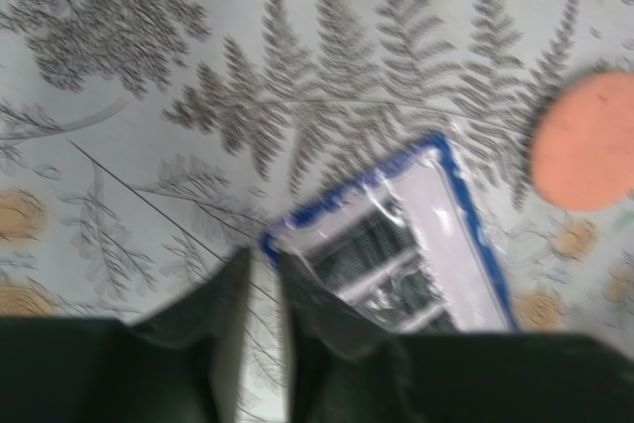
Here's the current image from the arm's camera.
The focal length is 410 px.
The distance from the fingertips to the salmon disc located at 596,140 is 13.2 centimeters.
